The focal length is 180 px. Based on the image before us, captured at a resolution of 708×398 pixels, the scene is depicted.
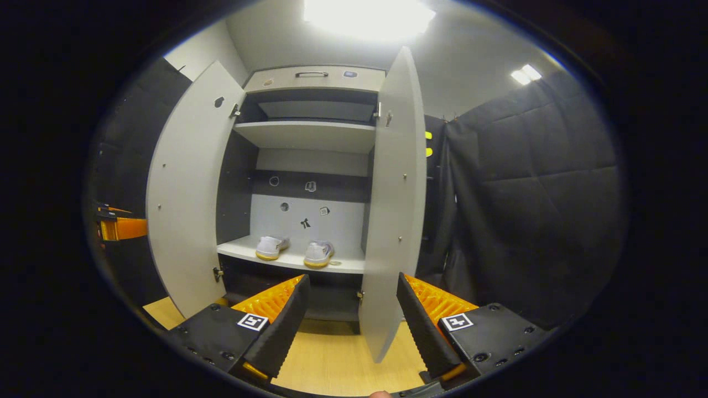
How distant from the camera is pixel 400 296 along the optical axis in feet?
0.419

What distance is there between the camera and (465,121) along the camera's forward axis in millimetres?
891

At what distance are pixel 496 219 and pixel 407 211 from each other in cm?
75.8

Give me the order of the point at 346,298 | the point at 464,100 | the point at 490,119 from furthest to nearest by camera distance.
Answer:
the point at 464,100, the point at 490,119, the point at 346,298

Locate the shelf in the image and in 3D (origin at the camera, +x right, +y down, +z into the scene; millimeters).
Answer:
[243,250], at (-353, 167, 455)

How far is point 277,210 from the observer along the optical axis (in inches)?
27.19

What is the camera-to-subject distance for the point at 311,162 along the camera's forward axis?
2.338 feet

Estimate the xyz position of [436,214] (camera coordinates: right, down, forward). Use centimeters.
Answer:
(52.0, 8.1, 106.3)

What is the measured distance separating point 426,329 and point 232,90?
677mm

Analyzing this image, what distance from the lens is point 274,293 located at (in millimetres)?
105

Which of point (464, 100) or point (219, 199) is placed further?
point (464, 100)

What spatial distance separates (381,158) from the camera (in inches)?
15.51

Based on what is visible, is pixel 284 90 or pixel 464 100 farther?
pixel 464 100

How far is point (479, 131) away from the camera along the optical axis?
769mm

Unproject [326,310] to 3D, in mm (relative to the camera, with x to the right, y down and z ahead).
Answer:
(-92, 379, 448)

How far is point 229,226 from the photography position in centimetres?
49.8

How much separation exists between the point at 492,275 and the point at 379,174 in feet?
2.716

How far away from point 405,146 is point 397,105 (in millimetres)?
125
